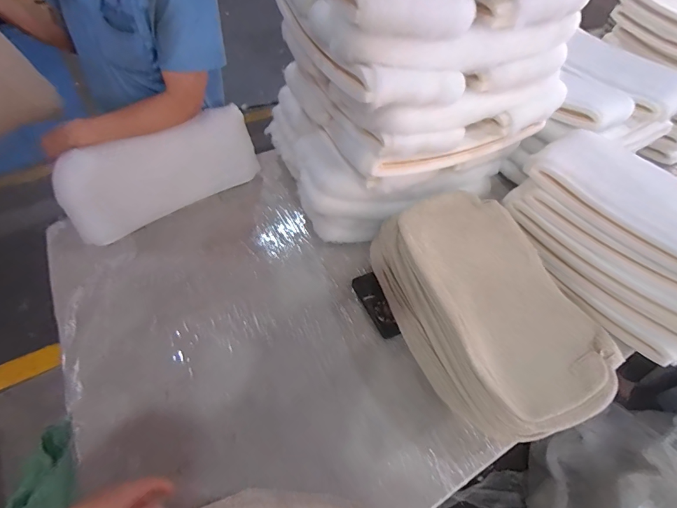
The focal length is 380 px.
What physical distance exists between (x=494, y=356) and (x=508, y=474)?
97.6cm

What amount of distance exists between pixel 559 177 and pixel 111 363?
0.970 meters

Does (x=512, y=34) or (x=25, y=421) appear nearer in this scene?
(x=512, y=34)

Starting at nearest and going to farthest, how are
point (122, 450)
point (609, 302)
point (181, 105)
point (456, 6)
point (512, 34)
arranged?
point (456, 6) < point (512, 34) < point (122, 450) < point (609, 302) < point (181, 105)

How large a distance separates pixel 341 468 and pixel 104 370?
0.488 m

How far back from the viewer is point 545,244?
0.823 metres

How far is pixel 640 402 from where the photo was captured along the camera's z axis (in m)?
1.532

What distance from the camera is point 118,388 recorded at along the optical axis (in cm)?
71.8

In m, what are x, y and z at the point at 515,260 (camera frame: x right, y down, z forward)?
(0.356, 0.012, 0.754)

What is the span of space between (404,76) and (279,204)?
59.9cm

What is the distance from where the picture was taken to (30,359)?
150.2 cm

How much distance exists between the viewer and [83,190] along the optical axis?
2.824 feet

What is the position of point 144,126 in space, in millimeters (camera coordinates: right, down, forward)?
(-456, -300, 883)

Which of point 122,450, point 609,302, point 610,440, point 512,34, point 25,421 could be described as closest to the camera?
point 512,34

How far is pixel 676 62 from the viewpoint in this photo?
3.748 feet

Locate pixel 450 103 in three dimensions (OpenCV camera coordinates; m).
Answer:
(0.192, -0.257, 0.640)

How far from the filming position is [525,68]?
2.224 ft

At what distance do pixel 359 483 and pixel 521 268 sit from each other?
49.7 centimetres

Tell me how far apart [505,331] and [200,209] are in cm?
80.2

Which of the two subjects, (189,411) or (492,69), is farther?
(189,411)

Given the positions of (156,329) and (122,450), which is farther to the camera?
(156,329)

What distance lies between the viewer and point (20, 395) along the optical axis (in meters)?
1.432

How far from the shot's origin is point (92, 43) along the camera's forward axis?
853mm
